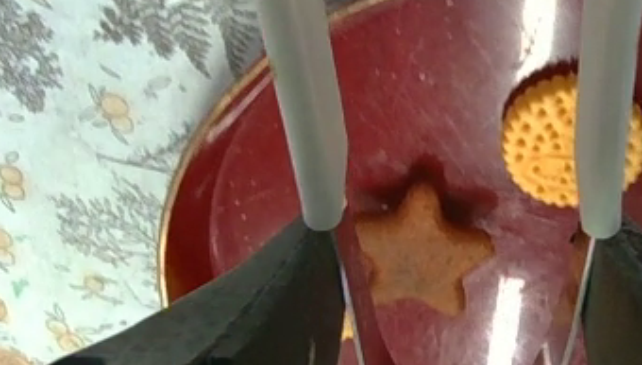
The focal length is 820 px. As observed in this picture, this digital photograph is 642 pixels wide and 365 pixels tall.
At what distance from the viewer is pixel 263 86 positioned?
0.272 meters

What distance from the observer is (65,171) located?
33.7 centimetres

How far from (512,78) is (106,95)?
0.147m

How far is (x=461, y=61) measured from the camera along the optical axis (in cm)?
26.1

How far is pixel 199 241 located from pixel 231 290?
0.226 metres

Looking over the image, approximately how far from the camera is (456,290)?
0.297 metres

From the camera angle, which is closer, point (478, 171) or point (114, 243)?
point (478, 171)

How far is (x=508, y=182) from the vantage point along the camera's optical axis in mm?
285

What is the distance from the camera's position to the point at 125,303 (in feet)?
1.227

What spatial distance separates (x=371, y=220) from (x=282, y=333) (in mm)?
201

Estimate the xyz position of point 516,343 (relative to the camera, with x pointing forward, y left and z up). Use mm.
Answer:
(327, -79, -65)

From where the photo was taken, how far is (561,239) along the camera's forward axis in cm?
29.3

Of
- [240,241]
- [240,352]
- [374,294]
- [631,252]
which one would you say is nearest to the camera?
[240,352]

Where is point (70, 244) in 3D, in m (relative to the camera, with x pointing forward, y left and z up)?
(0.360, 0.100, -0.024)

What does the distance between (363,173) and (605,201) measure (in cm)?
17.4

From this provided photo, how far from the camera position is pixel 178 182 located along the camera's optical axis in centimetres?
29.0

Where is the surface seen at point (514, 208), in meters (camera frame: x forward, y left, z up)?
(0.291, -0.070, -0.010)

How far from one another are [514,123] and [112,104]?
14.7cm

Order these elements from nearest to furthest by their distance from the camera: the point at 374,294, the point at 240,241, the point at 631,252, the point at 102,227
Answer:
1. the point at 631,252
2. the point at 374,294
3. the point at 240,241
4. the point at 102,227

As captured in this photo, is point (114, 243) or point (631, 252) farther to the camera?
point (114, 243)

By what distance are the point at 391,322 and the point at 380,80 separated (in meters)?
0.108

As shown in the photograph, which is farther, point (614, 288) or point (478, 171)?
point (478, 171)

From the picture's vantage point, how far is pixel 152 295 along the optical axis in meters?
0.368
